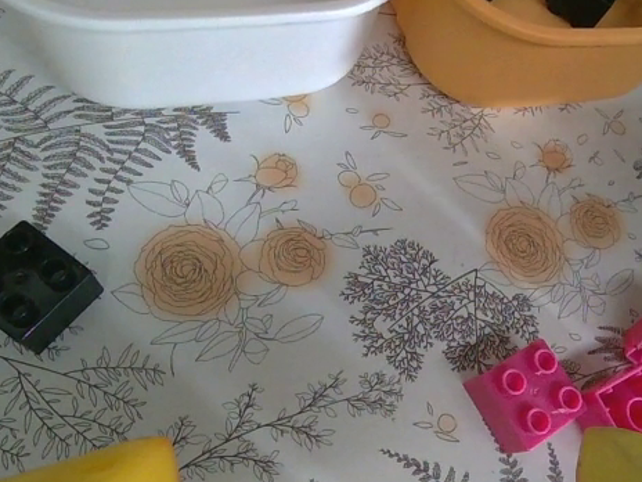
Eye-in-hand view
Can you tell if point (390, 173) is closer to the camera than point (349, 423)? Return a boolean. False
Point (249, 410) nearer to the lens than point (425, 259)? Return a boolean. True
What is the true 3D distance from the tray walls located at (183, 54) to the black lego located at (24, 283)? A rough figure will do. About 96 millimeters
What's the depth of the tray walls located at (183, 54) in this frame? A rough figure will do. About 203 millimeters
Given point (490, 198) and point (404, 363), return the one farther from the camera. Point (490, 198)
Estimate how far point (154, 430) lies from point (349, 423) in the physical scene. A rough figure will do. About 69 millimeters
